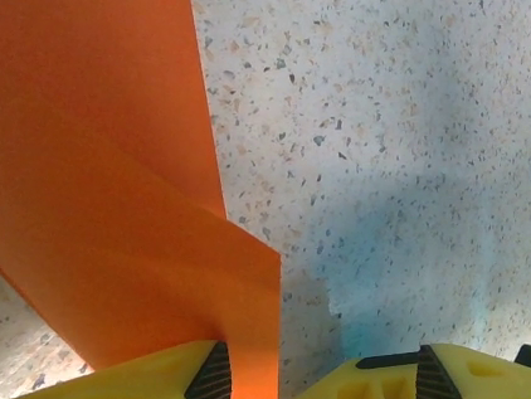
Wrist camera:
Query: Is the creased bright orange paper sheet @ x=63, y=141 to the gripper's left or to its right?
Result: left
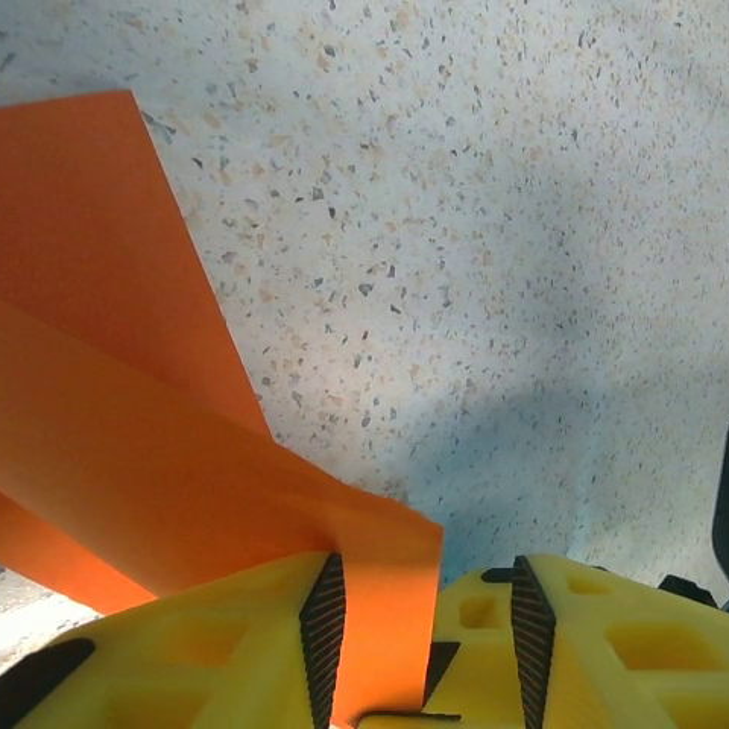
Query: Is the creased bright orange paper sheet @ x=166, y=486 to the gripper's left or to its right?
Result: left
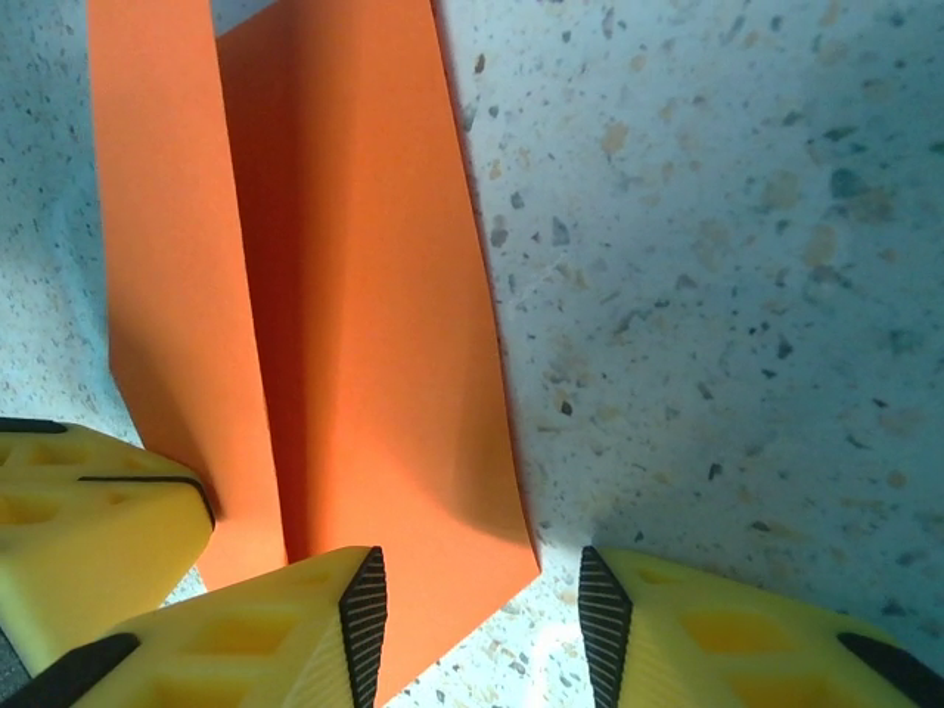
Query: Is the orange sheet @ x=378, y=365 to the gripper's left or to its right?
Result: left
